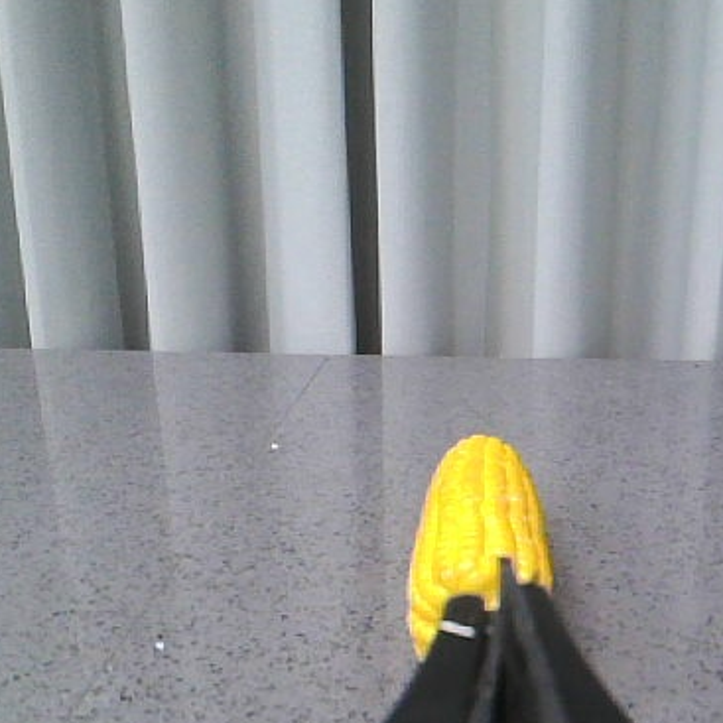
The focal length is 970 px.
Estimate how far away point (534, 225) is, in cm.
68.4
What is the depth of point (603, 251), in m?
0.702
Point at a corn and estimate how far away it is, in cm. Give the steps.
Position in the image: (483, 511)
Edge pixels: (414, 546), (546, 546)
Size in the image = 546 - 414 = 132 px
Actual size ≈ 4.4 cm
Depth = focal length · actual size / size in the image = 970 · 4.4 / 132 = 32.3 cm
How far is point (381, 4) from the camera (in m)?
0.643
